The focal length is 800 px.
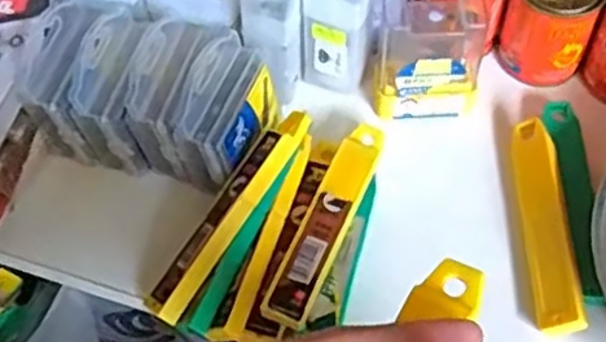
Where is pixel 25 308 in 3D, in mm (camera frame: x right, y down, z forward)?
(-231, 115, 687)

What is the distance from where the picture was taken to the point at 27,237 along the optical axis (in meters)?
0.465

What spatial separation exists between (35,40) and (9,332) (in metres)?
0.322

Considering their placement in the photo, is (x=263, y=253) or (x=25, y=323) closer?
(x=263, y=253)

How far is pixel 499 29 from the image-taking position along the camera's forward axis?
1.691 ft

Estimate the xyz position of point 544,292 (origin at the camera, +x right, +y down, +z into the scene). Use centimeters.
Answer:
(12.9, 6.5, 41.7)

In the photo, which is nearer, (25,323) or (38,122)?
(38,122)

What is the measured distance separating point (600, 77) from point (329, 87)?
173 mm

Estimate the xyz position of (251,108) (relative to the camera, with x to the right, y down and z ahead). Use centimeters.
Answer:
(-2.9, -3.6, 46.2)

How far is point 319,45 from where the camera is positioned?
19.08 inches

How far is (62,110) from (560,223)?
28.0cm

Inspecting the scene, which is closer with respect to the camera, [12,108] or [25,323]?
[12,108]

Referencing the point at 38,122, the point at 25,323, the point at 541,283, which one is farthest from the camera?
the point at 25,323

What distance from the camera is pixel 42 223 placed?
47.5 centimetres

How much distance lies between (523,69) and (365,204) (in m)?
0.143

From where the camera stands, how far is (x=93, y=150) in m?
0.467

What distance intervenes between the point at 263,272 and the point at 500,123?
0.593 feet

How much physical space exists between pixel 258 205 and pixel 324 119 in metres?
0.092

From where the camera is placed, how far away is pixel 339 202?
0.445 m

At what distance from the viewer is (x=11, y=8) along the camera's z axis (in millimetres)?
471

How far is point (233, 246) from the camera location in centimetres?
42.9

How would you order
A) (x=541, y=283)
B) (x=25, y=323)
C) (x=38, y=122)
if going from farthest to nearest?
(x=25, y=323)
(x=38, y=122)
(x=541, y=283)

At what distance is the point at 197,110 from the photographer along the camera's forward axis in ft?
1.434
